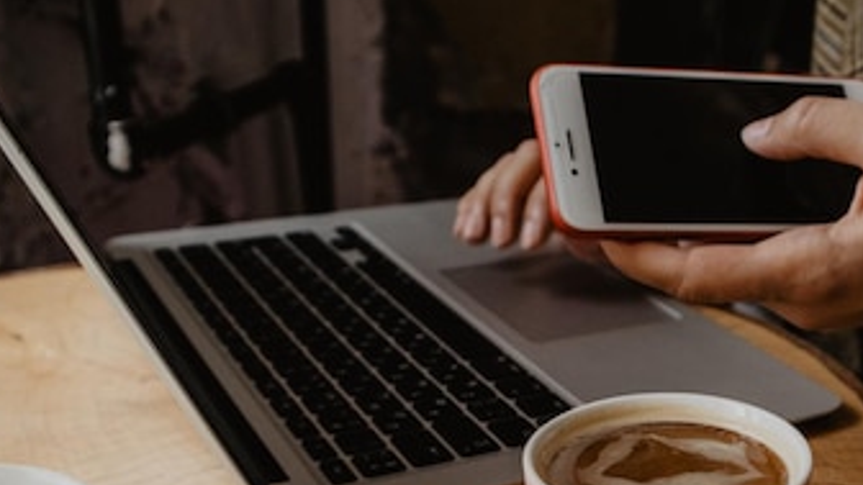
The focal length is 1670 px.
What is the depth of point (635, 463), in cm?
53.6
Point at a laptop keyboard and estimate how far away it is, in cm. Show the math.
Pixel: (360, 352)
Edges: (165, 250), (520, 445)
Span in the image = √((520 − 165)² + (445 − 250)²) = 405 px
True span ≈ 17.8 cm
Distance = focal length × true span / span in the image = 1670 × 17.8 / 405 = 73.4 cm
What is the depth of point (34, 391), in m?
0.742
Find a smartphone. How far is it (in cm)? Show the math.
Pixel: (679, 152)
Edges: (538, 137), (859, 173)
Span in the image = √((859 − 538)² + (173 − 137)²) = 323 px
True span ≈ 14.0 cm
Distance = focal length × true span / span in the image = 1670 × 14.0 / 323 = 72.4 cm
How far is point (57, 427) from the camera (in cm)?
71.0
